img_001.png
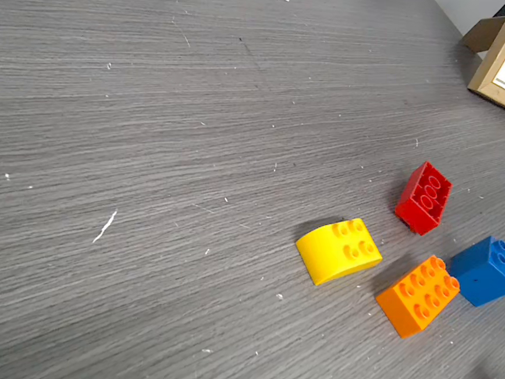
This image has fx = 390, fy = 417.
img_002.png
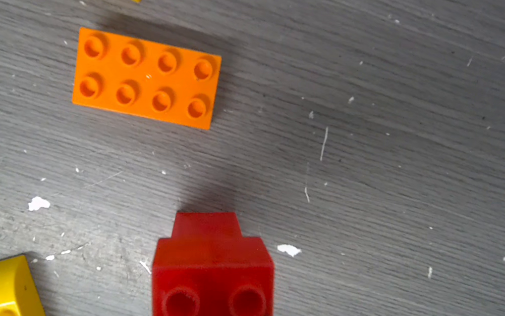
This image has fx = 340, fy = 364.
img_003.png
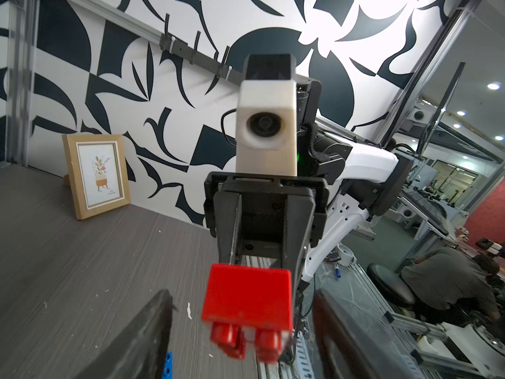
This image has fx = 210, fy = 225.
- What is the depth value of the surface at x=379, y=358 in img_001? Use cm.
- 25.6 centimetres or so.
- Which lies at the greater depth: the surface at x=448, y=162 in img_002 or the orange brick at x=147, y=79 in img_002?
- The surface at x=448, y=162 in img_002, by depth.
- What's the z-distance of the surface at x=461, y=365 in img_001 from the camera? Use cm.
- The surface at x=461, y=365 in img_001 sits about 28.8 centimetres away.
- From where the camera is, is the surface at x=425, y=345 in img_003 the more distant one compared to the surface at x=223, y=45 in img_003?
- Yes
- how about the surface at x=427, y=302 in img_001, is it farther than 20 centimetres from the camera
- Yes
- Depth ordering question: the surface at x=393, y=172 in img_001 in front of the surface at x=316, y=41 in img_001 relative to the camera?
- Yes
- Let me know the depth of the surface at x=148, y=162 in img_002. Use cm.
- The camera is 16.7 centimetres from the surface at x=148, y=162 in img_002.
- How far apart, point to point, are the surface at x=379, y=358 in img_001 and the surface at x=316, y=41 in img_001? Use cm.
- Somewhere around 33.1 centimetres.
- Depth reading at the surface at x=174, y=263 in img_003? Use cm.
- Roughly 54.4 centimetres.
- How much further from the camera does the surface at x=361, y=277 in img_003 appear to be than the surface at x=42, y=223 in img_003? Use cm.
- About 49.7 centimetres.
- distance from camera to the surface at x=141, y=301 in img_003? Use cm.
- 42.4 centimetres.
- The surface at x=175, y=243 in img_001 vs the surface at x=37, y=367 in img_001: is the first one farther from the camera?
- Yes
